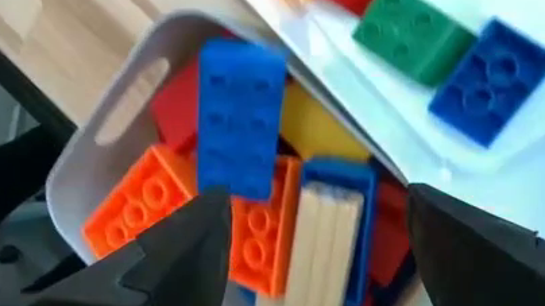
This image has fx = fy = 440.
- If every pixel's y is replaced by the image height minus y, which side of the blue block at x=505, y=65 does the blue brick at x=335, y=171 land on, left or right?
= left
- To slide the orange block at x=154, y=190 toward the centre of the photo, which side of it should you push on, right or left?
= left
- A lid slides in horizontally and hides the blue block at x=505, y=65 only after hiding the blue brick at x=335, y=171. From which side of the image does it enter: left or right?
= left
